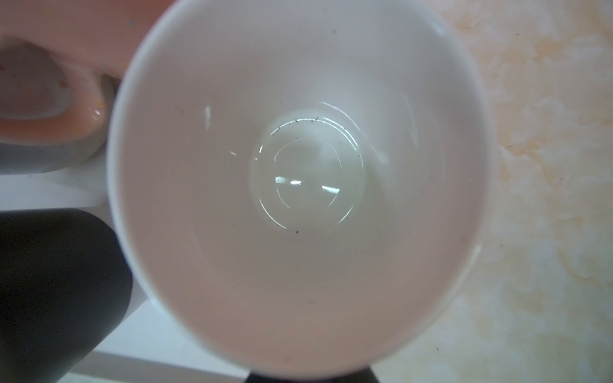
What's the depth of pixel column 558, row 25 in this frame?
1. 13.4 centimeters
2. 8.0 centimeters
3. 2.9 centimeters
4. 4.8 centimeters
1. 13.4 centimeters

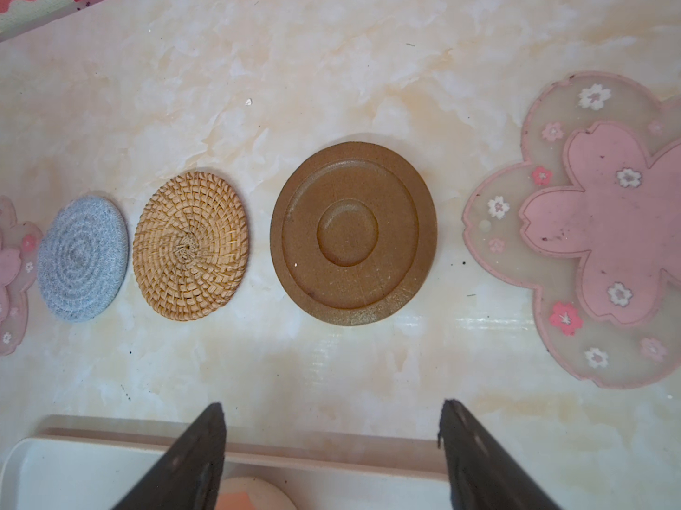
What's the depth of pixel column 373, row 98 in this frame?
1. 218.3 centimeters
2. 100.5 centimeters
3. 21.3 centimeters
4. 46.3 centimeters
3. 21.3 centimeters

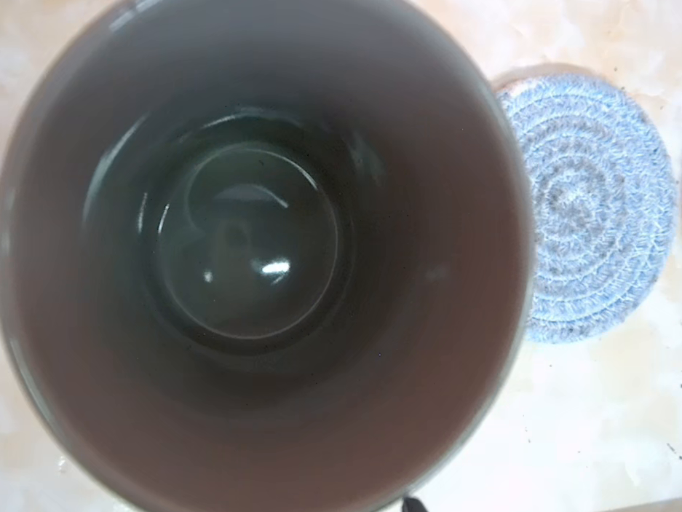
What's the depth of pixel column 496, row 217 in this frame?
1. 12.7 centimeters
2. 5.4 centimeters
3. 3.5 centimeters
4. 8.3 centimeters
4. 8.3 centimeters

